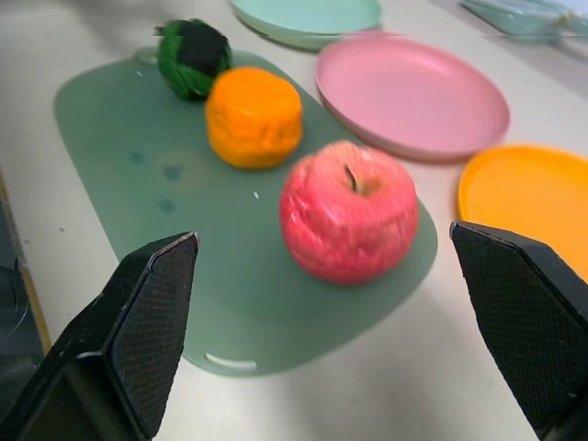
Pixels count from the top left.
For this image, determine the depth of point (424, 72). I'd estimate 412 mm.
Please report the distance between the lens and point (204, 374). The depth is 190 mm.
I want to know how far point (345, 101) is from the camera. I'd say 362 mm.
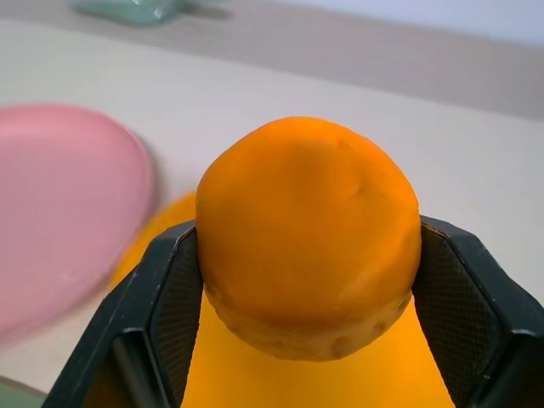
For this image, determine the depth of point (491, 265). I'd estimate 67 mm.
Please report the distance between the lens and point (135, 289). The depth is 64 mm.
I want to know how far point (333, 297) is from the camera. I'd say 70 mm.
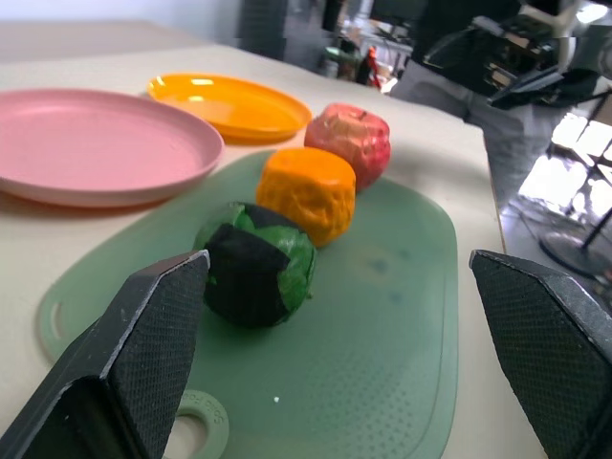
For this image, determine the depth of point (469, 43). I'd estimate 337 mm.
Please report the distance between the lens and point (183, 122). The depth is 371 mm.
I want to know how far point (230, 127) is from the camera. I'd say 382 mm.
